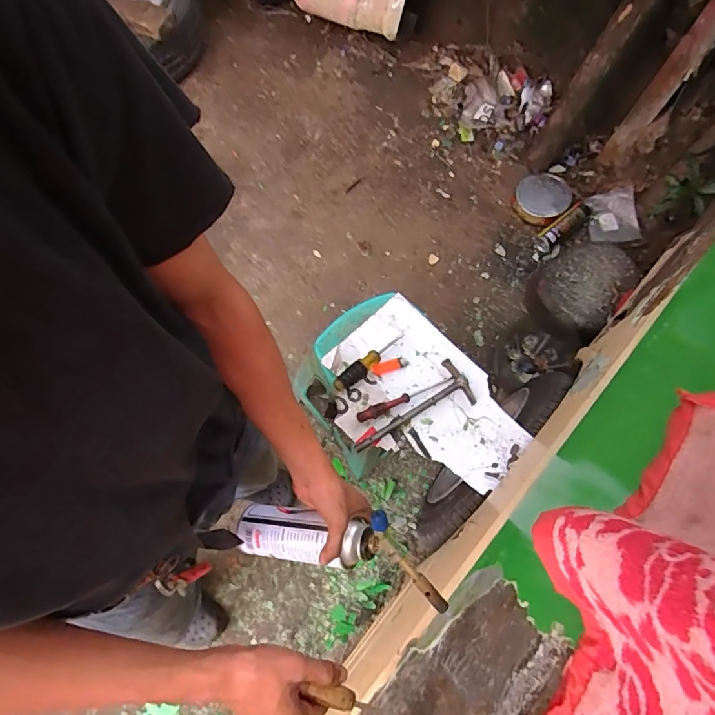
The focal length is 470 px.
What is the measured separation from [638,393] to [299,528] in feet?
3.89

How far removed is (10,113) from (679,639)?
1.278 ft

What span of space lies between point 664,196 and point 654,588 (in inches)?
58.82

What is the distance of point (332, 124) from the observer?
1.68 meters

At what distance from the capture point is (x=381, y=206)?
1.59 metres

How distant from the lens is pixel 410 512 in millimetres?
1287

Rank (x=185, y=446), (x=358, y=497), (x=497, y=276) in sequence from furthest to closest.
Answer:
(x=497, y=276)
(x=358, y=497)
(x=185, y=446)

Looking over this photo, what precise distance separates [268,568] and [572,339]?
107.7cm

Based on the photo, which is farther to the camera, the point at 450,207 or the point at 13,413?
the point at 450,207

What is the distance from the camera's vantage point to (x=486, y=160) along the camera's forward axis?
1647mm

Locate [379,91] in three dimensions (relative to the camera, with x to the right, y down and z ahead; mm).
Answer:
(82, -982, 1727)

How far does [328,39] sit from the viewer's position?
5.885 feet

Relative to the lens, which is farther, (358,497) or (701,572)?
(358,497)

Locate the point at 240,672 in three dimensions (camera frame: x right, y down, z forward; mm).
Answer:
(-103, 279, 413)

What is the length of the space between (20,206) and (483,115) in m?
1.77

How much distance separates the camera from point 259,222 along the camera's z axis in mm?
1554

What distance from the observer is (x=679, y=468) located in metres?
0.40

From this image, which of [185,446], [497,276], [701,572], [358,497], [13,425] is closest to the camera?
[701,572]

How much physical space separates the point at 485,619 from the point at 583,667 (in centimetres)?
19.2

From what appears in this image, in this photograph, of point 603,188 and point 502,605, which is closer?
point 502,605

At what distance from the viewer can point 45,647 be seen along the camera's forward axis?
14.50 inches

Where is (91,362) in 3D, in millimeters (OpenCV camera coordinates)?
(-153, 3, 273)

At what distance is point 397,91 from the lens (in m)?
1.73
